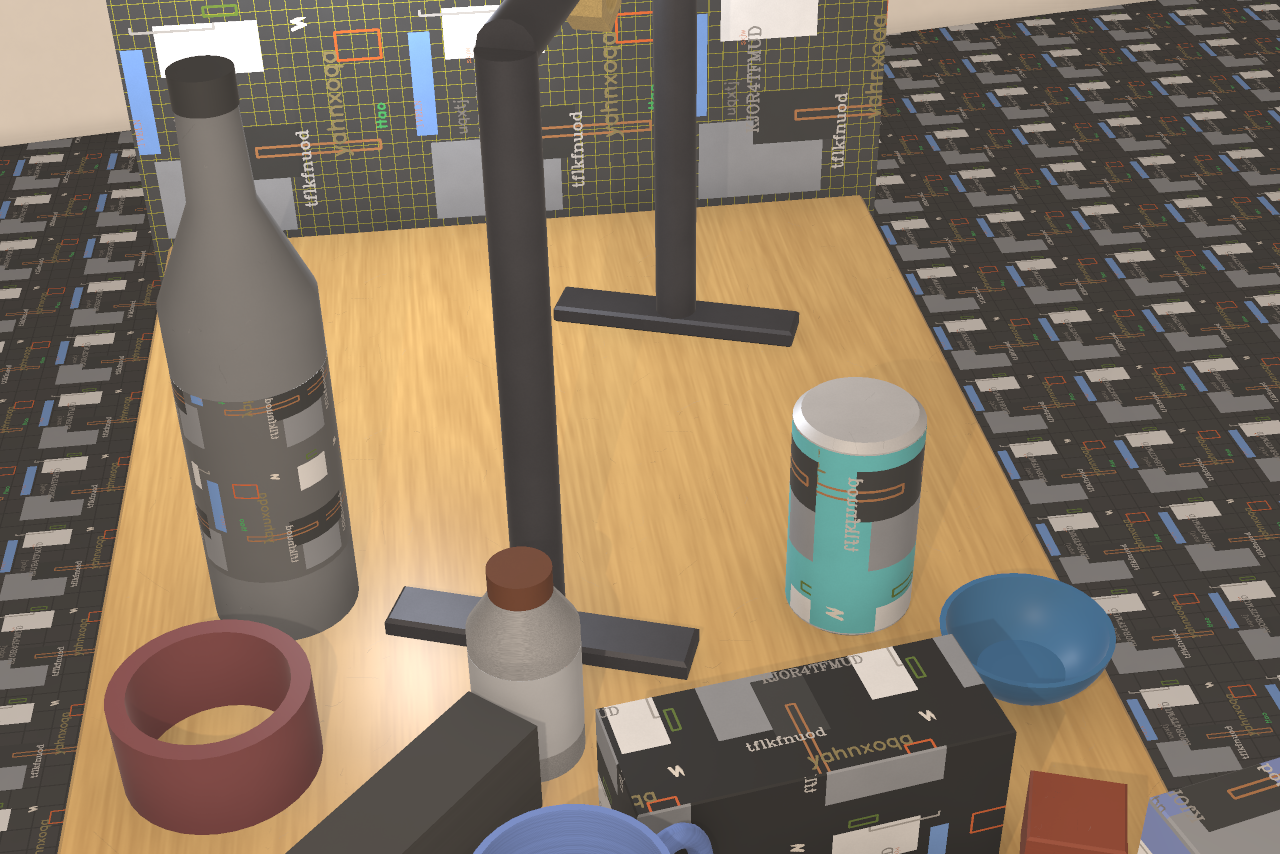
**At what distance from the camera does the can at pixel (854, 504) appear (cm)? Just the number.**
85.6

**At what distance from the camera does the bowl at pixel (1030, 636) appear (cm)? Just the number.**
89.8

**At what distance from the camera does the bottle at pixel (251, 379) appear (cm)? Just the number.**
82.1

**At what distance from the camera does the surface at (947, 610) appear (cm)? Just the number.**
87.7

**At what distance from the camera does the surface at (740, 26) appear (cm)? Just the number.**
122.8

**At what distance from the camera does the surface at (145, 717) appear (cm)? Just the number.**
84.0

